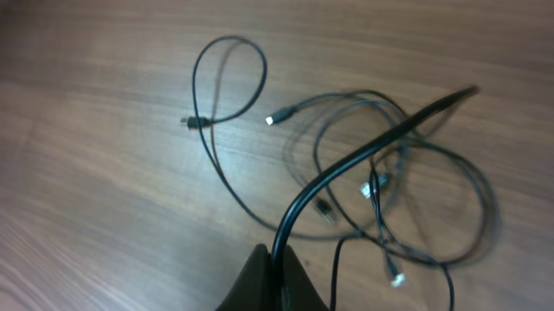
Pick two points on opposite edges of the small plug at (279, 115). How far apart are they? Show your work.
Real span ≈ 4.2 cm
Opposite edges: (266, 122), (295, 108)
Span in pixels = √((295 - 266)² + (122 - 108)²) = 32 px
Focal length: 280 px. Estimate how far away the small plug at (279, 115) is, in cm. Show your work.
Depth = focal length × real span / span in pixels = 280 × 4.2 / 32 = 36.8 cm
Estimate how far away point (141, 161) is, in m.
0.426
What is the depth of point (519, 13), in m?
0.315
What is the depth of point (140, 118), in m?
0.444
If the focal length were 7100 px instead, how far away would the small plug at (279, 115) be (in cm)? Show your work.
Depth = focal length × real span / span in pixels = 7100 × 4.2 / 32 = 931.9 cm
